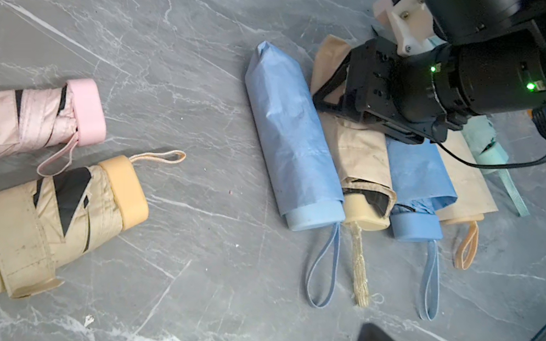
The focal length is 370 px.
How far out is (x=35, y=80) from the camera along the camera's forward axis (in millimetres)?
279

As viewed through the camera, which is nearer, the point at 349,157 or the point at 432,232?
the point at 349,157

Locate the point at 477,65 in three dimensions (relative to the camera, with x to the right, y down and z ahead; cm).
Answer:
(13.6, -7.1, 29.8)

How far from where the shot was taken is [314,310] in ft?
1.175

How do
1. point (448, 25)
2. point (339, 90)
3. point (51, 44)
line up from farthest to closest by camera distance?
point (339, 90) > point (51, 44) > point (448, 25)

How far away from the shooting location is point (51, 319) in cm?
23.8

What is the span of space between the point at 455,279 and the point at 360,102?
0.232 m

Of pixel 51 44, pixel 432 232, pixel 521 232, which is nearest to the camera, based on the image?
pixel 51 44

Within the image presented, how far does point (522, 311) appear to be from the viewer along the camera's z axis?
1.657ft

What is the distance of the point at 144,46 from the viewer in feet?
1.153

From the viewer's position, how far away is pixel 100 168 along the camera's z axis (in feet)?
0.857

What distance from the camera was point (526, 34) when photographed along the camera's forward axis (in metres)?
0.273

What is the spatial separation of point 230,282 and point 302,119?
0.156m

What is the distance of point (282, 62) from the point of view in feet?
1.266

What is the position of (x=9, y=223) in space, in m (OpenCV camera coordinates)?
(-0.165, 0.033, 0.204)

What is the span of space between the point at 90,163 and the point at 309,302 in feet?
0.739

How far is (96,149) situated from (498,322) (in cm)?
45.0

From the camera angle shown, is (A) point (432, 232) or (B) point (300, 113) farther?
(A) point (432, 232)

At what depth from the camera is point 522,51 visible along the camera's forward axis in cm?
27.7

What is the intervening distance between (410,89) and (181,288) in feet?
0.801

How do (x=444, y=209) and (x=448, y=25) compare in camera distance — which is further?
(x=444, y=209)

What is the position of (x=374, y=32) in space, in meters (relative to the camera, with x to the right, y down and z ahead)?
(0.136, -0.186, 0.566)

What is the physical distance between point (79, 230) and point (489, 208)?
427 mm
